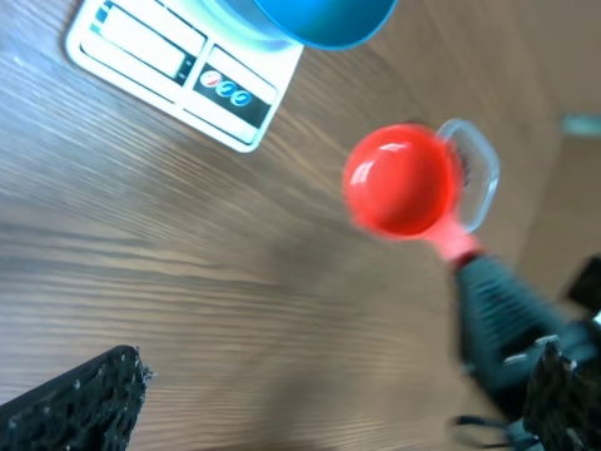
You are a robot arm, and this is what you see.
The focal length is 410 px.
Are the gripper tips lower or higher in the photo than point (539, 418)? In the photo, the gripper tips appear higher than point (539, 418).
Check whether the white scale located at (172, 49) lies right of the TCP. Nope
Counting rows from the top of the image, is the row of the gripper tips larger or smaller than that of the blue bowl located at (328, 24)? The row number is larger for the gripper tips.
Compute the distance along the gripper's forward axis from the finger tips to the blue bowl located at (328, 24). 287 mm or so.
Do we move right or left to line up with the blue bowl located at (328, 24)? Left, that's it.
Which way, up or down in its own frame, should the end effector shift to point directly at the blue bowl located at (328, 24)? Go up.
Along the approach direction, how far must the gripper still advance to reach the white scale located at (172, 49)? 241 mm in the pointing direction.
